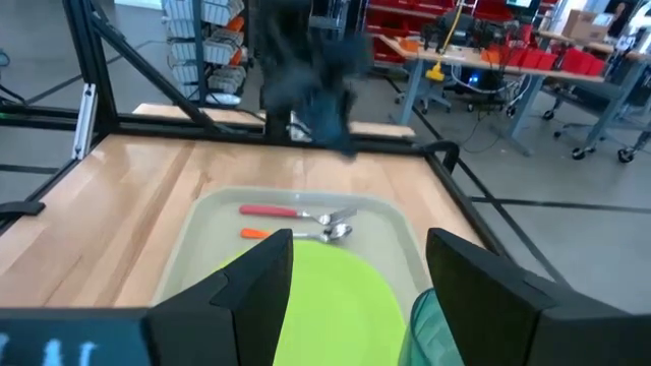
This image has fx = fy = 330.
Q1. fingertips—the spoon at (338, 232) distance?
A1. That's about 41.9 centimetres.

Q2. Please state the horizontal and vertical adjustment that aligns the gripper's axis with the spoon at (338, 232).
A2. Move 0.6 centimetres right and 20.0 centimetres down.

